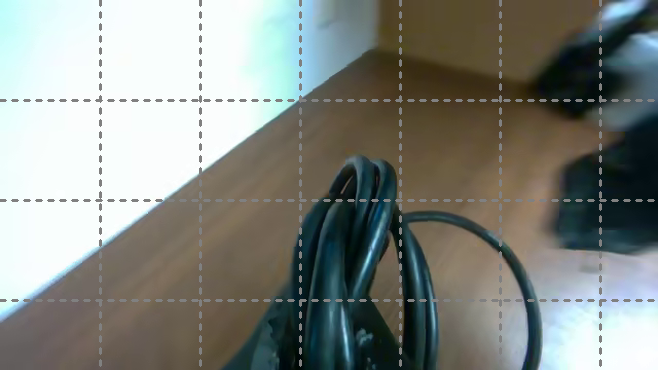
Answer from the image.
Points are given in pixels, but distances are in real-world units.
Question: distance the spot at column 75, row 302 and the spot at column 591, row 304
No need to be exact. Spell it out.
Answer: sixty-five centimetres

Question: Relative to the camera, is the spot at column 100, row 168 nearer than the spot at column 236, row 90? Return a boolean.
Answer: true

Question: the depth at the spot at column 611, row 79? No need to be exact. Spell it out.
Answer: twenty-one centimetres

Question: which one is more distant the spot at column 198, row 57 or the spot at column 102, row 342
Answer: the spot at column 198, row 57

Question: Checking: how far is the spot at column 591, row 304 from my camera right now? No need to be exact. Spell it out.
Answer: forty centimetres

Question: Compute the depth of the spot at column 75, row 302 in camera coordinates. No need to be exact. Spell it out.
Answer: forty-three centimetres

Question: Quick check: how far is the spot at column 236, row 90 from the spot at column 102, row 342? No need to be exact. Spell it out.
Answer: forty-three centimetres

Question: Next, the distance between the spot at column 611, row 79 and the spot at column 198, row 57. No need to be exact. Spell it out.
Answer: fifty centimetres

